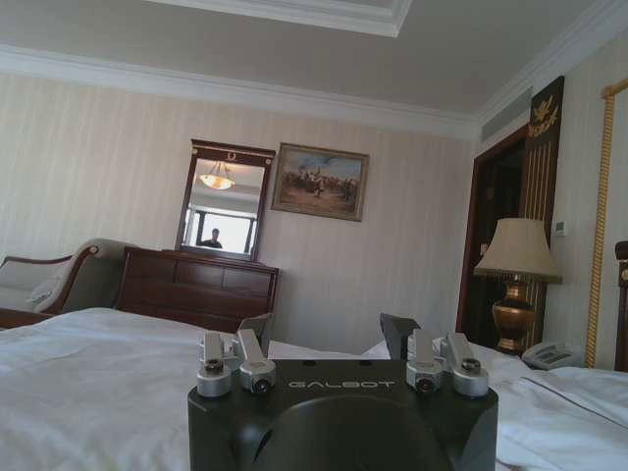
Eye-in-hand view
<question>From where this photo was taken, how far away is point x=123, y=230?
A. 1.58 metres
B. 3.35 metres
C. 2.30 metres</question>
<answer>B. 3.35 metres</answer>
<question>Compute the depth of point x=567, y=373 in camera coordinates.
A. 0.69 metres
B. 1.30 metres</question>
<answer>B. 1.30 metres</answer>
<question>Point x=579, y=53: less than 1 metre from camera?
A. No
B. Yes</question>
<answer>A. No</answer>
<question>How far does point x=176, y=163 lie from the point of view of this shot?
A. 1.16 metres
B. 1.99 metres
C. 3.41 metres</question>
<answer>C. 3.41 metres</answer>
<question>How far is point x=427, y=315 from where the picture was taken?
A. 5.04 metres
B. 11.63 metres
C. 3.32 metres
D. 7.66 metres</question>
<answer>C. 3.32 metres</answer>
